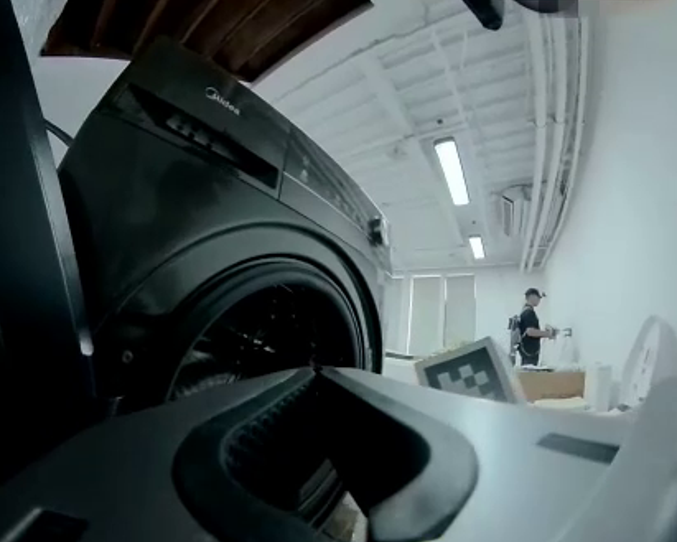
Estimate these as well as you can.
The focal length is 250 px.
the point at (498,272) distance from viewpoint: 194.0 inches.
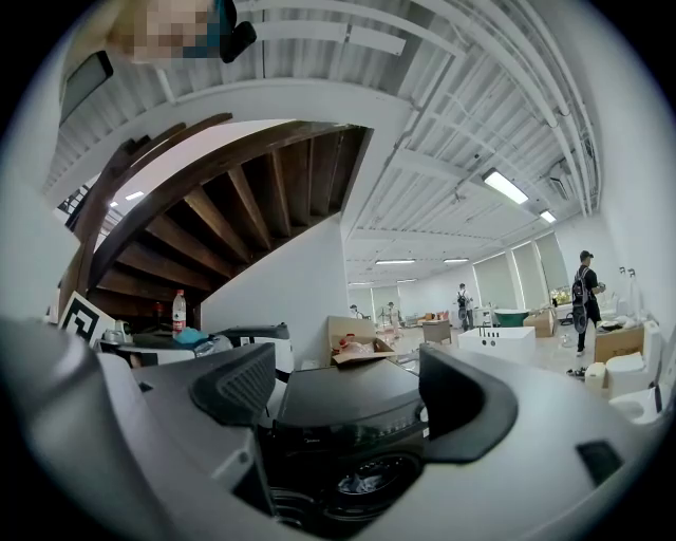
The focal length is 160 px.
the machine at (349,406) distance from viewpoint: 17.5 inches.
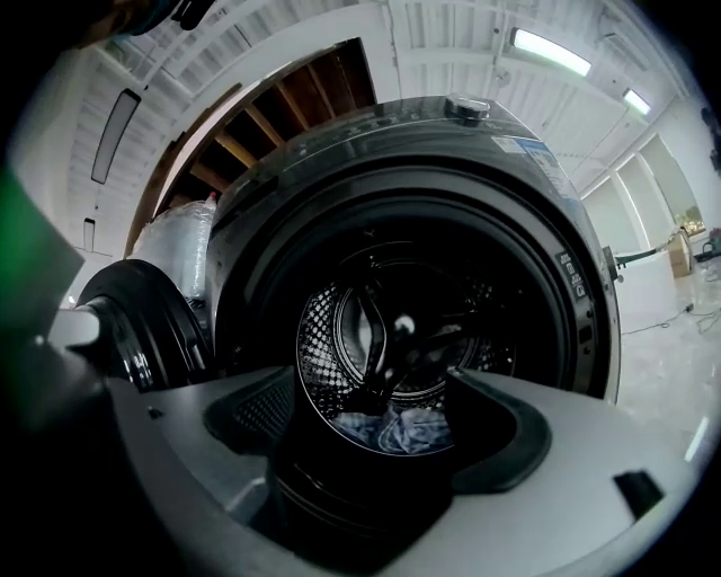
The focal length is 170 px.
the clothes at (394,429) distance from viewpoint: 9.1 inches.
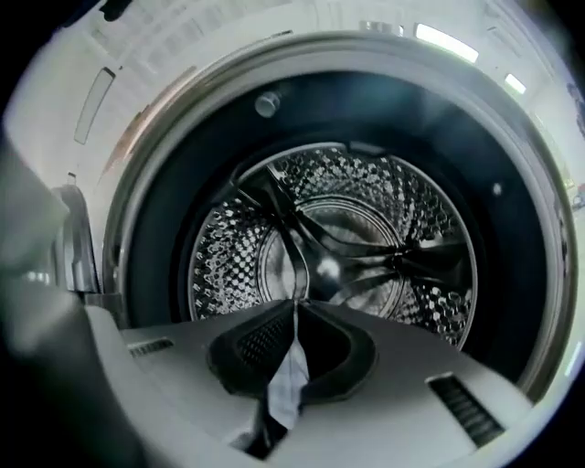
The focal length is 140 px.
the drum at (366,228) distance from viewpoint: 17.4 inches.
